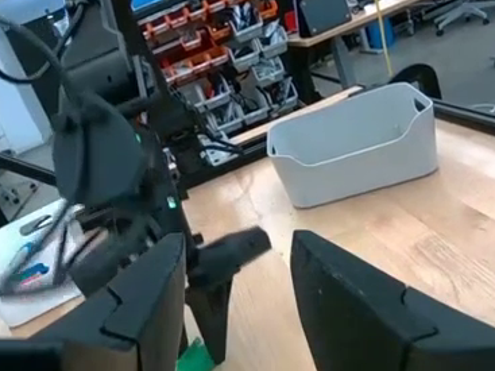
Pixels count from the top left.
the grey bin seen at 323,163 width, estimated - 18.1 centimeters
